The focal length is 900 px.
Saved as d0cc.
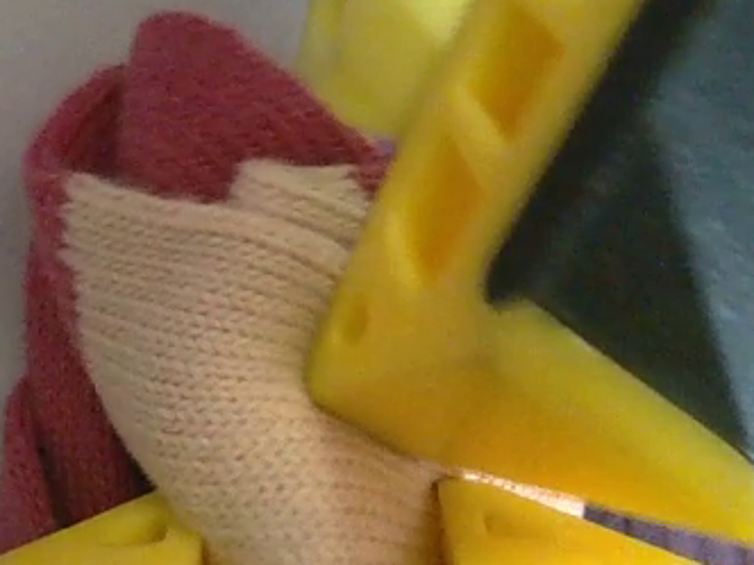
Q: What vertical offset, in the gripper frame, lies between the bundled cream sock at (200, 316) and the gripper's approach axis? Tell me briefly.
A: 3 cm up in the tool frame.
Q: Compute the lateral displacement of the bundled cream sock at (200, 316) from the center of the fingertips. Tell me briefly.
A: 1 cm left or so.
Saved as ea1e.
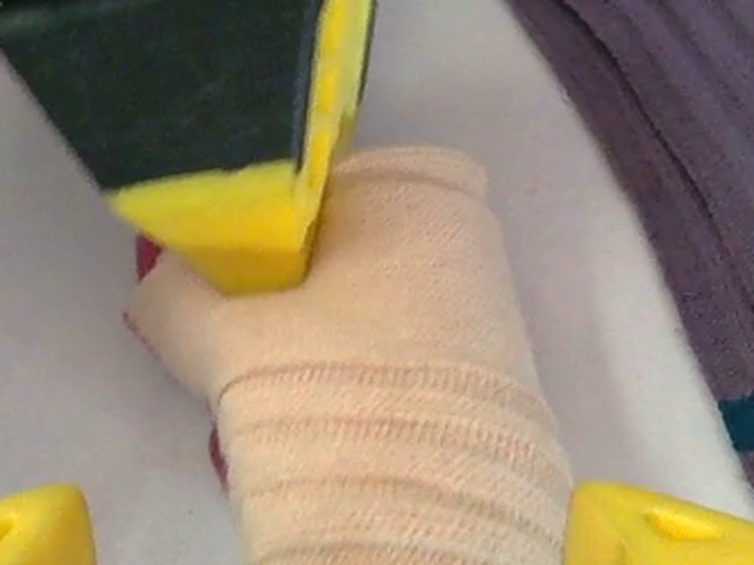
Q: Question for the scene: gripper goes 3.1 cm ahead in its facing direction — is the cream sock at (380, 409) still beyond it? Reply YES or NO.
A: YES
